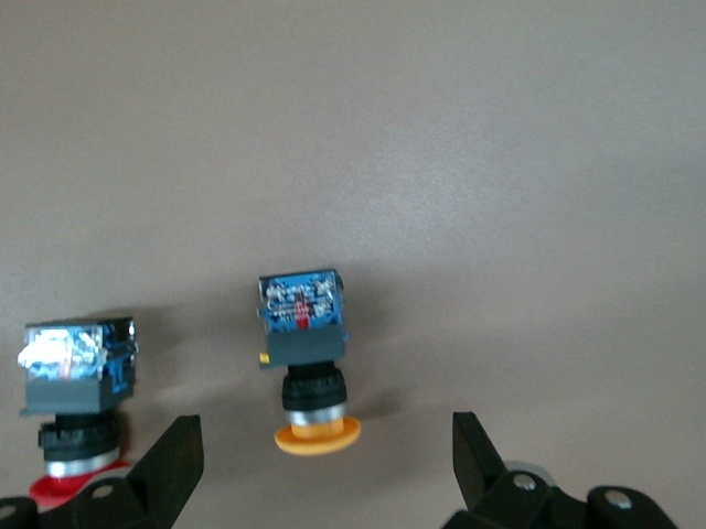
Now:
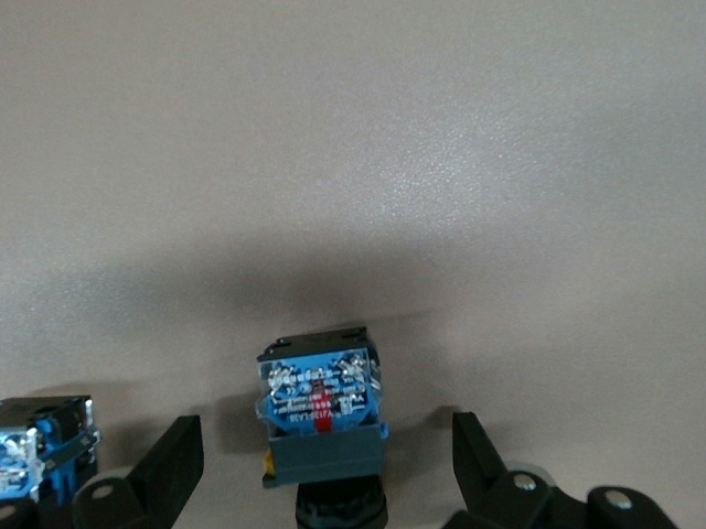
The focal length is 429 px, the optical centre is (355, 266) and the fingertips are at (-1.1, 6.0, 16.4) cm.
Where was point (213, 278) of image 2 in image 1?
[229, 229]
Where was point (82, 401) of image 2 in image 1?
[127, 320]
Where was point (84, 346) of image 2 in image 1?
[130, 280]
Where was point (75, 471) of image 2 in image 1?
[122, 368]
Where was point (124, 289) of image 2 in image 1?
[161, 239]
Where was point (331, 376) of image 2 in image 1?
[309, 291]
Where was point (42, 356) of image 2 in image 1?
[99, 287]
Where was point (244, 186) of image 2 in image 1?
[253, 168]
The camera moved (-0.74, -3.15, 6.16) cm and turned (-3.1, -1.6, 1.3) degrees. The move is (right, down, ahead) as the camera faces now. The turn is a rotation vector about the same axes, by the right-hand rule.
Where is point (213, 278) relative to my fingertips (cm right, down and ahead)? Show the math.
In image 1: (229, 229)
Lens distortion: small
Without the rotation = (229, 229) rotated by (3.1, 1.6, -1.3) degrees = (240, 209)
Disparity in y = 209 − 278 = -69 px
Pixels from centre = 209 − 266 = -57 px
Depth = (focal length × move down − pixels from centre × move ahead) ÷ disparity = (429 × (-3.15) − (-57) × 6.16) ÷ (-69) = (-1351.35 − (-351.12)) ÷ (-69) = -1000.23 ÷ (-69) = 14.5 cm
Right of the camera = (x − centre x) × depth ÷ focal length = (213 − 355) × 14.5 ÷ 429 = -4.8 cm
Down from the camera = (y − centre y) × depth ÷ focal length = (278 − 266) × 14.5 ÷ 429 = 0.4 cm
From the fingertips = (right, down, depth) − fingertips = (-4.8, 0.4, 14.5) − (-1.1, 6.0, 16.4) = (-3.7, -5.6, -1.9) cm
Between the fingers? no
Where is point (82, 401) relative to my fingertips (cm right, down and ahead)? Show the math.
In image 1: (127, 320)
Lens distortion: small
Without the rotation = (127, 320) rotated by (3.1, 1.6, -1.3) degrees = (144, 301)
Disparity in y = 301 − 401 = -100 px
Pixels from centre = 301 − 266 = 35 px
Depth = (focal length × move down − pixels from centre × move ahead) ÷ disparity = (429 × (-3.15) − 35 × 6.16) ÷ (-100) = (-1351.35 − 215.6) ÷ (-100) = -1566.95 ÷ (-100) = 15.7 cm
Right of the camera = (x − centre x) × depth ÷ focal length = (82 − 355) × 15.7 ÷ 429 = -10.0 cm
Down from the camera = (y − centre y) × depth ÷ focal length = (401 − 266) × 15.7 ÷ 429 = 4.9 cm
From the fingertips = (right, down, depth) − fingertips = (-10.0, 4.9, 15.7) − (-1.1, 6.0, 16.4) = (-8.9, -1.1, -0.7) cm
Between the fingers? no
